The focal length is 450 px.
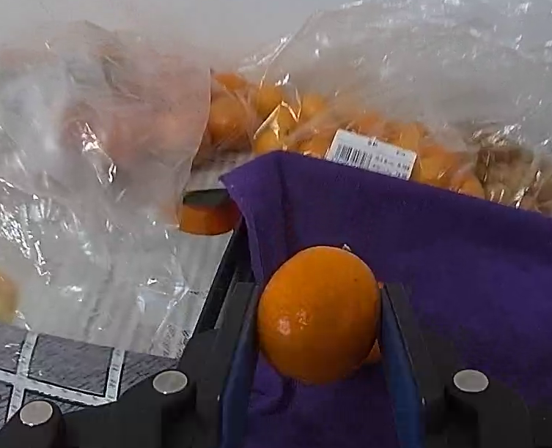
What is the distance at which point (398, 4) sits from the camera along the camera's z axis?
0.26 meters

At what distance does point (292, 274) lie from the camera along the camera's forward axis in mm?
111

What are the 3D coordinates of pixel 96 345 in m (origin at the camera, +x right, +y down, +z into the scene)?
(-0.082, 0.056, 0.191)

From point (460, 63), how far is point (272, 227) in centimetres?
19.7

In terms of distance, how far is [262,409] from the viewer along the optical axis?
17.3 cm

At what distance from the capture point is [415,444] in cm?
6.7

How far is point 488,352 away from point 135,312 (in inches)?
7.06

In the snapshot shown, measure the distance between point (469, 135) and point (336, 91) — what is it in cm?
10.9

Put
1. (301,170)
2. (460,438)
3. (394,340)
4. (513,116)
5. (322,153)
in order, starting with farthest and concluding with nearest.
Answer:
1. (513,116)
2. (322,153)
3. (301,170)
4. (394,340)
5. (460,438)

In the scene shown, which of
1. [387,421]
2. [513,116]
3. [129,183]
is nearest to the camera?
[387,421]

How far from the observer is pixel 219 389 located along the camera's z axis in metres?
0.08

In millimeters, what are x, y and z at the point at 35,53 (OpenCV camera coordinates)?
(-147, -97, 229)

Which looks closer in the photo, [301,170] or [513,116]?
[301,170]

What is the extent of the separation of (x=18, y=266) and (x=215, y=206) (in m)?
0.12

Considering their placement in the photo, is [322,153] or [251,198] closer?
[251,198]

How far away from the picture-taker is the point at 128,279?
0.21 metres

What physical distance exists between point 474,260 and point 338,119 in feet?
0.43

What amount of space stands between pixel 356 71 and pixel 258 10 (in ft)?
0.34

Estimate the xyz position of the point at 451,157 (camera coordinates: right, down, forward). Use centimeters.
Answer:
(12.3, -4.6, 30.0)

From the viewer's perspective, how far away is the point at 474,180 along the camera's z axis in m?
0.30

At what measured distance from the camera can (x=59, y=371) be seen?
0.579 feet

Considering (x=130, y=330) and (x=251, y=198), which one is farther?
(x=251, y=198)

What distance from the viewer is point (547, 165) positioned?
289 mm
